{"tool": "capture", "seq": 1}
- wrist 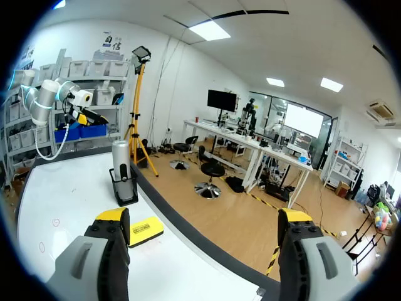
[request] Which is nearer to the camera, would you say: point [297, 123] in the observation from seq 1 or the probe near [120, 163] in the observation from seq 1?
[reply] Going with the probe near [120, 163] in the observation from seq 1.
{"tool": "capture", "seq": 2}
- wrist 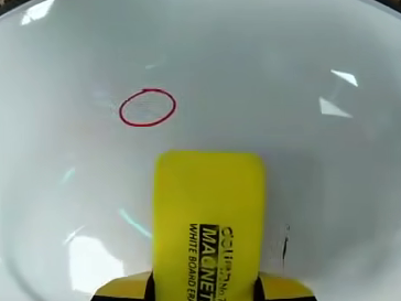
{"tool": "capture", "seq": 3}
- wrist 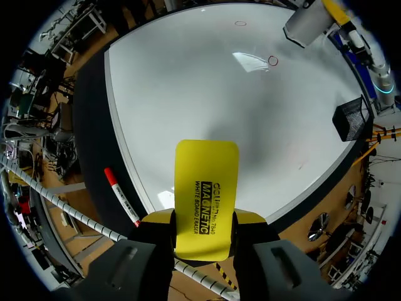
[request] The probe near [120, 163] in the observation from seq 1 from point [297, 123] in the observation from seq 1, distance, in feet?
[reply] ~7 ft
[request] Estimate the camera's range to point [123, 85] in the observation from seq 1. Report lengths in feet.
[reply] It's roughly 5 ft from the lens.
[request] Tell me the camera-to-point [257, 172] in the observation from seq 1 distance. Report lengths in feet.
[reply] About 8 ft.
